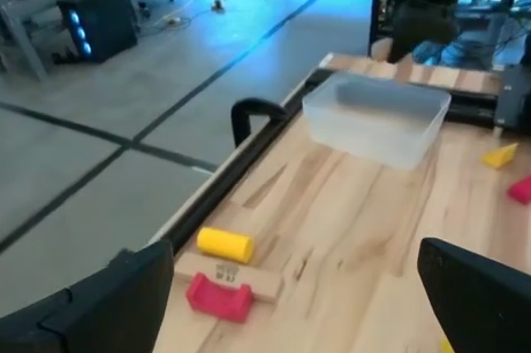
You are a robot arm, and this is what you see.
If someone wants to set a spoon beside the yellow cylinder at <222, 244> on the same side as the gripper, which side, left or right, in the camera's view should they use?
right
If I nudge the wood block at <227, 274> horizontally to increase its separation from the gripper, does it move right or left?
left
